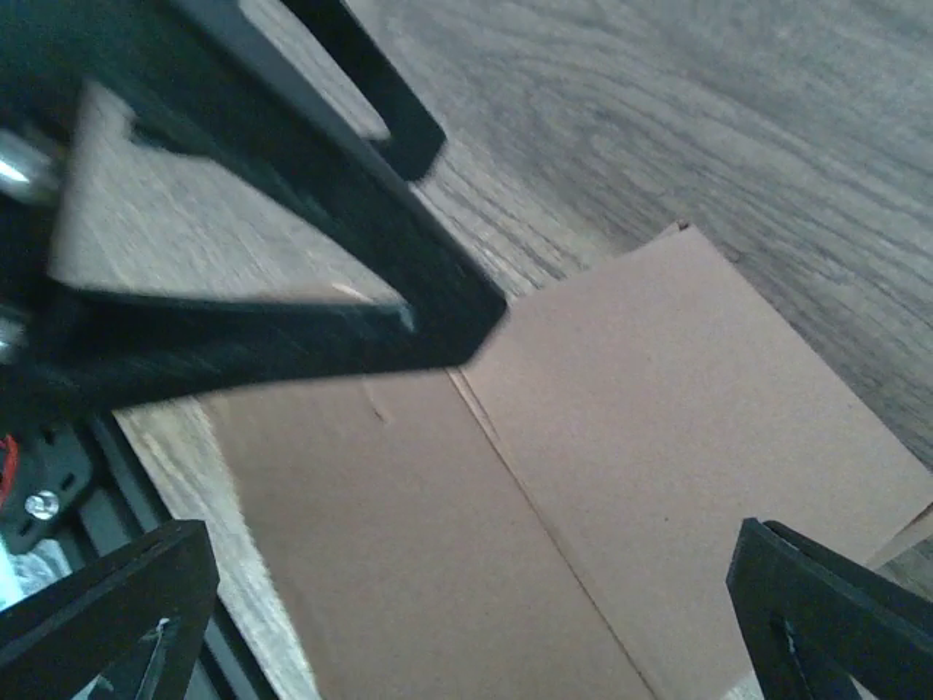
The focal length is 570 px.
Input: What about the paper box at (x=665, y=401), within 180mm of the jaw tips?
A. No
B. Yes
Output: B.
